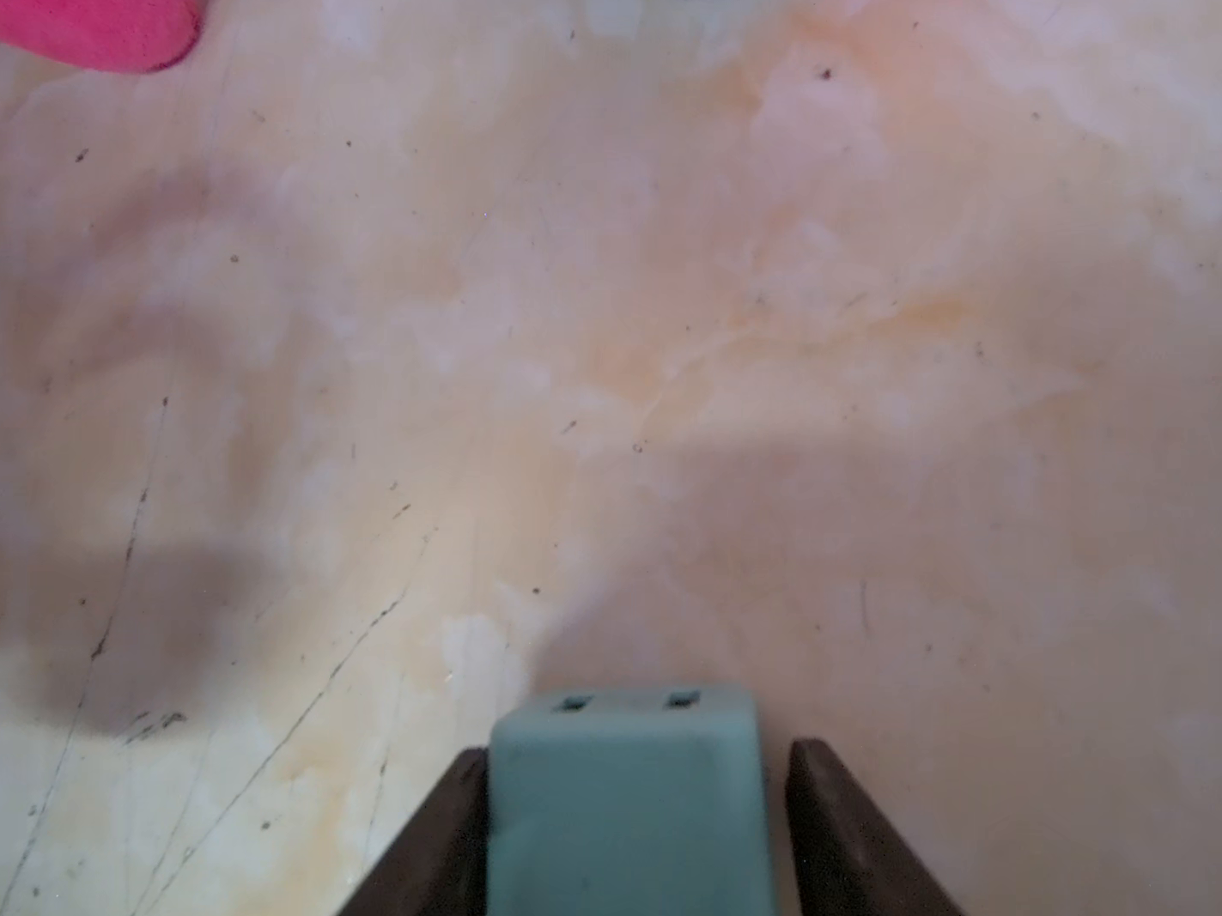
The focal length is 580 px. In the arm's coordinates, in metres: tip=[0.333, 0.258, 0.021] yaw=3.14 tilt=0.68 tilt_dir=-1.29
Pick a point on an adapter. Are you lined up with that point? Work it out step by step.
Adapter: at (629, 835)
Going straight down, the gripper lands at: (640, 796)
Gap right in the picture ≈ 0.002 m
Gap up in the picture ≈ 0.001 m
Picture right, in the arm's axes = (cos(yaw), sin(yaw)) = (cos(3.14), sin(3.14)) = (-1.000, 0.002)
Picture up, in the arm's axes = (-sin(yaw), cos(yaw)) = (-0.002, -1.000)
Move = gap right · picture right + gap up · picture up = 0.002 · (-1.000, 0.002) + 0.001 · (-0.002, -1.000) = (-0.002, -0.001) m
Goal = tip + move = (0.333, 0.258) + (-0.002, -0.001) = (0.331, 0.257) m
Length of the move = √((-0.002)² + (-0.001)²) = 0.002 m
Lined up (within 0.02 m)? 0.002 < 0.02, so yes
